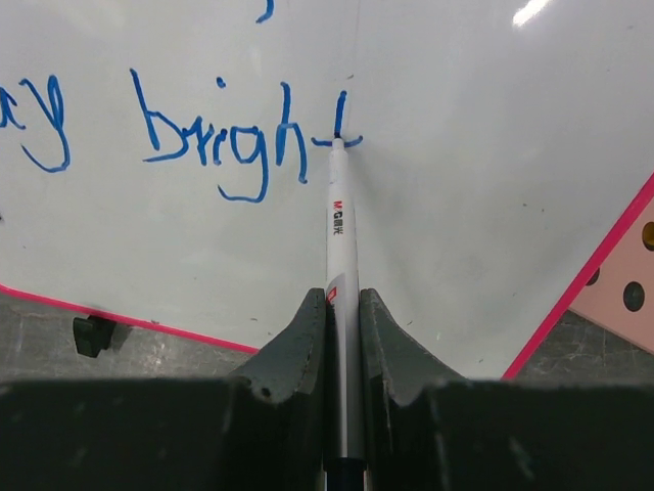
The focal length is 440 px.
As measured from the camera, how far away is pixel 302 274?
0.239 m

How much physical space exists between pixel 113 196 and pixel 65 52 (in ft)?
0.229

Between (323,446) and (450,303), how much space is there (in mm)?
149

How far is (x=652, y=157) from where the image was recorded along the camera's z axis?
163mm

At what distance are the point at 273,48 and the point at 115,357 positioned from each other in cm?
24.3

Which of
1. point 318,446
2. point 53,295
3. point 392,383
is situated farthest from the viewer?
point 53,295

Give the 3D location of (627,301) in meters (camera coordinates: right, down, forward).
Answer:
(0.192, 0.036, 0.269)

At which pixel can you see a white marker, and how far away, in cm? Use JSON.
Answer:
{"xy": [340, 235], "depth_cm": 14.5}

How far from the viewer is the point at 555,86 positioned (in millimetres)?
156

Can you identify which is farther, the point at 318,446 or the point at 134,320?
the point at 134,320

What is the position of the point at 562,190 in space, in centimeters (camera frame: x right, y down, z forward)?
(9.9, -2.3, 17.9)

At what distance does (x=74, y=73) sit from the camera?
19.2 centimetres

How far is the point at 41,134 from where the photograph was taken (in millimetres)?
215

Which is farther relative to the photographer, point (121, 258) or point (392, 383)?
point (121, 258)

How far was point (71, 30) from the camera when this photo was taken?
0.594 ft

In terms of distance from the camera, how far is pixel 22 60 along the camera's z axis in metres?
0.193

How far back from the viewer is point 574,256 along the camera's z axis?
196mm

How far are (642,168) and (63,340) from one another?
355mm
